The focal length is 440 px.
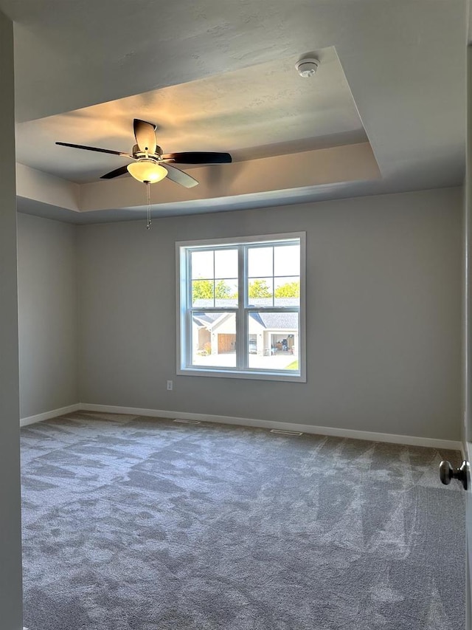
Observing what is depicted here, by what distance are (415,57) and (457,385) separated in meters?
3.18

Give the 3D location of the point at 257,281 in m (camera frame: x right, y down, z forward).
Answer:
(0.26, -0.39, 5.25)

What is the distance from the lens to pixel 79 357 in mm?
6156

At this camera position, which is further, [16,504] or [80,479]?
[80,479]

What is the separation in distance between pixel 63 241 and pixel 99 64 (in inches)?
165

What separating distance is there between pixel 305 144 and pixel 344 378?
2.38 m

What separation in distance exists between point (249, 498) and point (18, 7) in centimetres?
304

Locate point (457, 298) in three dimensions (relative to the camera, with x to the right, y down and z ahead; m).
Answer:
(2.12, -0.16, 4.26)

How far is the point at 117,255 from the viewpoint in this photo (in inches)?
231

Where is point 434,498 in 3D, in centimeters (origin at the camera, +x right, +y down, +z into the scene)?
(142, 131, 318)

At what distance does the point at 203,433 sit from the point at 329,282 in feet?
6.97

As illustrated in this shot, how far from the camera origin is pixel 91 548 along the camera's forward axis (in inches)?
99.5

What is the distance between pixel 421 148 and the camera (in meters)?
3.23

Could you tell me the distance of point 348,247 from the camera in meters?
4.69

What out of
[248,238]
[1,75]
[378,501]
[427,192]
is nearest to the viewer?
[1,75]

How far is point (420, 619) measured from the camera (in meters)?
1.95

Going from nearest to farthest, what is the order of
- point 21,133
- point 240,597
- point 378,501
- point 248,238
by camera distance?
1. point 240,597
2. point 378,501
3. point 21,133
4. point 248,238

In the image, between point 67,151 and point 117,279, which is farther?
point 117,279

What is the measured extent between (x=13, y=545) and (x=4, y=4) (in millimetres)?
2065

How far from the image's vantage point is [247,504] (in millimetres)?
3092

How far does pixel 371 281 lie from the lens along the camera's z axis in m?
4.59

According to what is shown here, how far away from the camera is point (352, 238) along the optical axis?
4664 millimetres

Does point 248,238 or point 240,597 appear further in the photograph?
point 248,238
